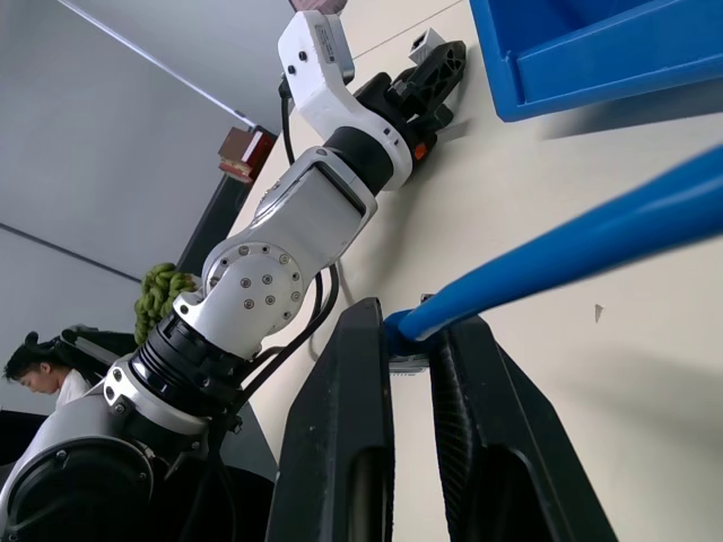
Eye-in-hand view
Compared with pixel (119, 464), pixel (470, 84) is farther from the lens by 8.0 centimeters.
The depth of pixel (438, 220) is 27.7 centimeters.
The distance of pixel (470, 84) from pixel (684, 494) is about 26.8 centimeters.
The z-distance from the camera to pixel (684, 494) is 12.7 centimeters.
